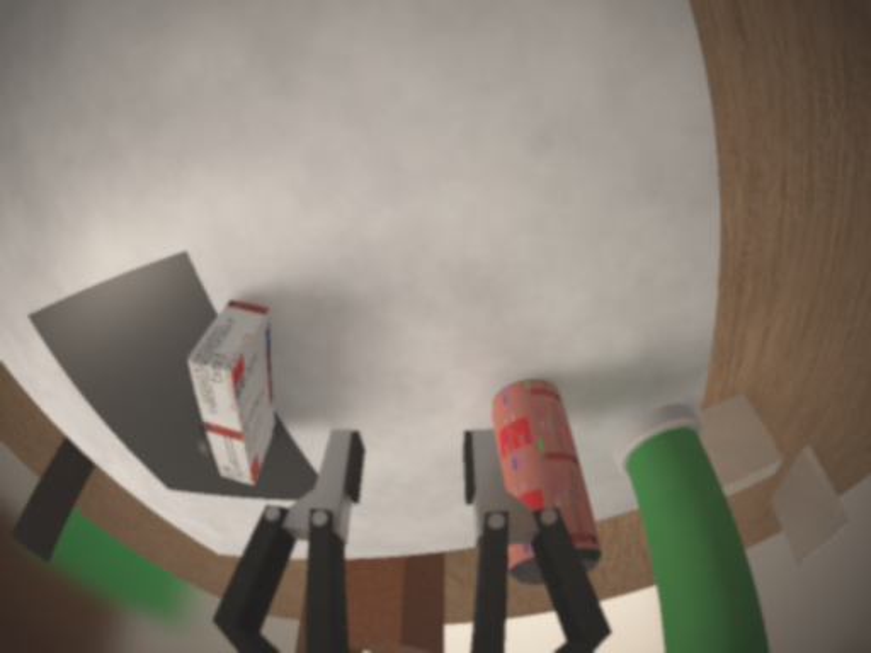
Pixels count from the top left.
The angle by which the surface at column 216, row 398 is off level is 0 degrees.
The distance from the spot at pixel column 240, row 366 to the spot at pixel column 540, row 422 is 7.2 in.
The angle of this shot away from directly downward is 36 degrees.
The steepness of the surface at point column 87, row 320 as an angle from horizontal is 0 degrees.
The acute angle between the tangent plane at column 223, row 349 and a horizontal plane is 90 degrees.
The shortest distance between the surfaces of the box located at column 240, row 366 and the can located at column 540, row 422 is 6.5 in.
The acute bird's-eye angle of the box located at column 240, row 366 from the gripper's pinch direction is 74 degrees.
